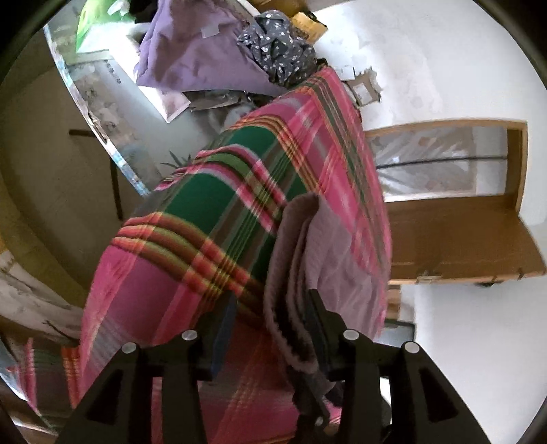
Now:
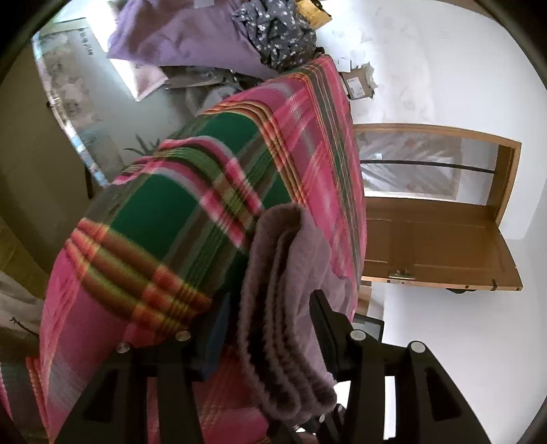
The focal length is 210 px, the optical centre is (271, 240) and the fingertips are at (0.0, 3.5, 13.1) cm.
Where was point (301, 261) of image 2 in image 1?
[320, 236]
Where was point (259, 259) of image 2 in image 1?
[285, 237]
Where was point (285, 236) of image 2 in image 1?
[308, 221]
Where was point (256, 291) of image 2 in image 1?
[283, 264]
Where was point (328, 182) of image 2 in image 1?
[344, 183]
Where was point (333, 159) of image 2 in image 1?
[347, 161]
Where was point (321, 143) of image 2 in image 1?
[333, 147]
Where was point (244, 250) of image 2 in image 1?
[273, 233]
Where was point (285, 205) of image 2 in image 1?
[306, 195]
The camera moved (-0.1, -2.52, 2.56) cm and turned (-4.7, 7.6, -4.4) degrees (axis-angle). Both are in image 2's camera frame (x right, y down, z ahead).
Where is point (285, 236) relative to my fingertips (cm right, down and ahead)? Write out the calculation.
Same point in image 1: (308, 221)
Lens distortion: small
Without the rotation = (308, 221) rotated by (4.7, -7.6, 4.4) degrees = (282, 206)
Disparity in y = 206 - 236 = -30 px
Pixels from centre = 206 - 240 = -34 px
Depth = (focal length · move down - pixels from centre · move ahead) / disparity = (210 · (-2.52) - (-34) · 2.56) / (-30) = (-529.2 - (-87.04)) / (-30) = -442.16 / (-30) = 14.7 cm
Right of the camera = (x - centre x) · depth / focal length = (285 - 271) · 14.7 / 210 = 1.0 cm
Down from the camera = (y - centre y) · depth / focal length = (236 - 240) · 14.7 / 210 = -0.3 cm
From the fingertips = (right, down, depth) - fingertips = (1.0, -0.3, 14.7) - (0.0, 3.5, 13.1) = (1.0, -3.8, 1.6) cm
If I closed now, would that point be between the fingertips? no
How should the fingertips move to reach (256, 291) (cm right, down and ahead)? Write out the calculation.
Same point in image 1: (283, 264)
Lens distortion: small
Without the rotation = (283, 264) rotated by (4.7, -7.6, 4.4) degrees = (254, 246)
Disparity in y = 246 - 291 = -45 px
Pixels from centre = 246 - 240 = 6 px
Depth = (focal length · move down - pixels from centre · move ahead) / disparity = (210 · (-2.52) - 6 · 2.56) / (-45) = (-529.2 - 15.36) / (-45) = -544.56 / (-45) = 12.1 cm
Right of the camera = (x - centre x) · depth / focal length = (256 - 271) · 12.1 / 210 = -0.9 cm
Down from the camera = (y - centre y) · depth / focal length = (291 - 240) · 12.1 / 210 = 2.9 cm
From the fingertips = (right, down, depth) - fingertips = (-0.9, 2.9, 12.1) - (0.0, 3.5, 13.1) = (-0.9, -0.6, -1.0) cm
If I closed now, would that point be between the fingertips? yes
